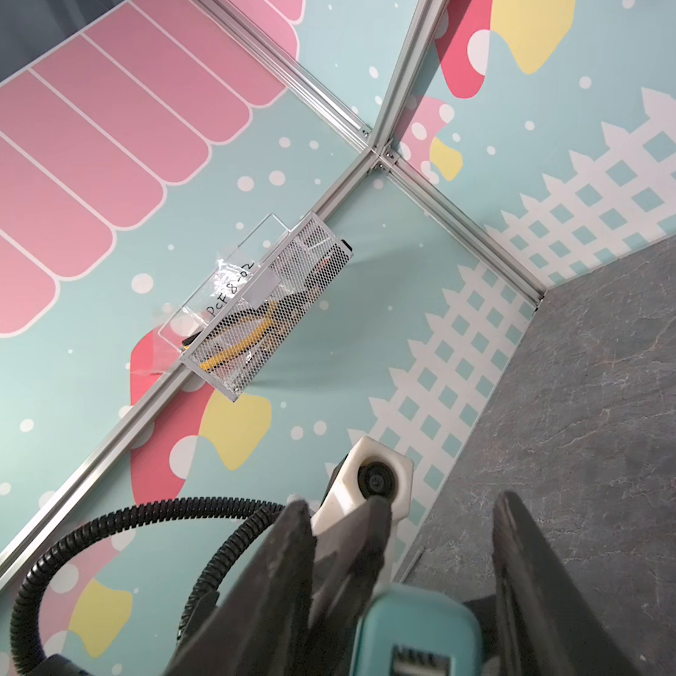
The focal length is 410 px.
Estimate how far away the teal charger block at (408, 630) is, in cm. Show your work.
Physical span ≈ 2.5 cm
Endpoints: (358, 630), (480, 630)
Span in the image = 480 - 358 = 122 px
Depth = focal length · physical span / span in the image = 410 · 2.5 / 122 = 8.4 cm
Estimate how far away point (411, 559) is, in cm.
55.8
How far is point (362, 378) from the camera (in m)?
0.70
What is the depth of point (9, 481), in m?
0.54
